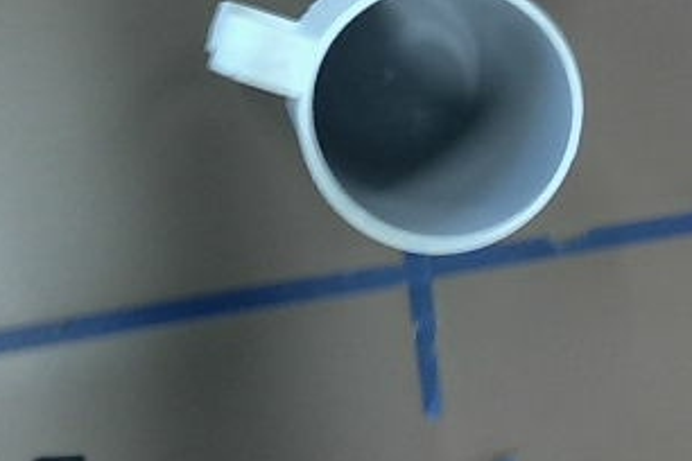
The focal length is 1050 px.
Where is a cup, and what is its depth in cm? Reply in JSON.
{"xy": [430, 87], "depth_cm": 39.8}
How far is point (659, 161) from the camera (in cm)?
41.5
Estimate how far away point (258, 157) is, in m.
0.395
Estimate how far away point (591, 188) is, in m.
0.413
